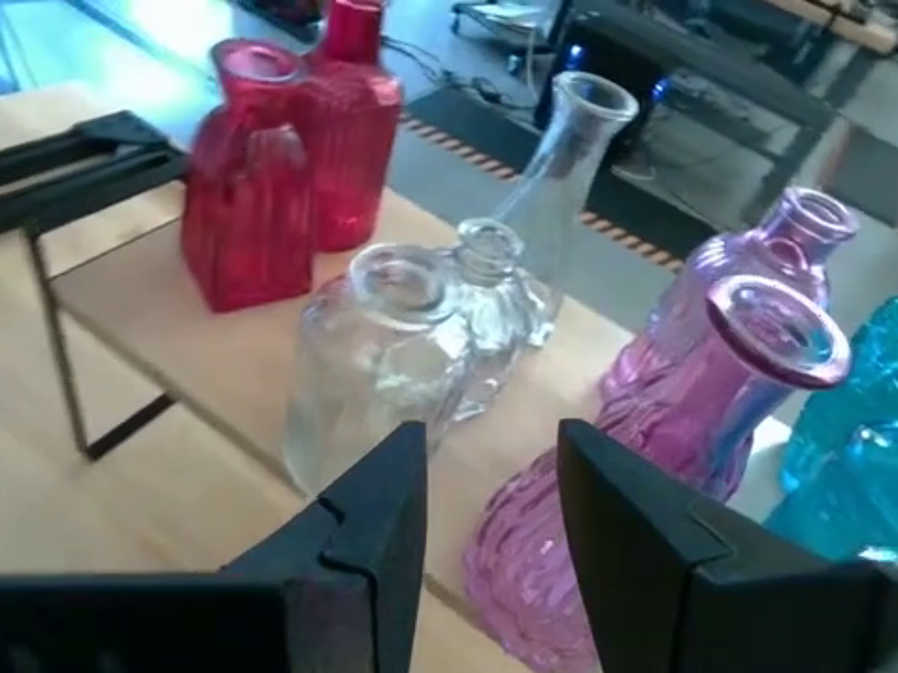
<question>Project the centers of the purple vase at pixel x=780, y=251 and the red vase at pixel x=248, y=204 onto the image's horizontal axis. Which end of the resulting interval, right or left, comes from the red vase at pixel x=248, y=204?
A. left B. right</question>
<answer>A</answer>
<question>Which direction, right or left as seen by the camera, moves the red vase at pixel x=248, y=204 horizontally farther from the purple vase at pixel x=780, y=251?
A. left B. right</question>
<answer>A</answer>
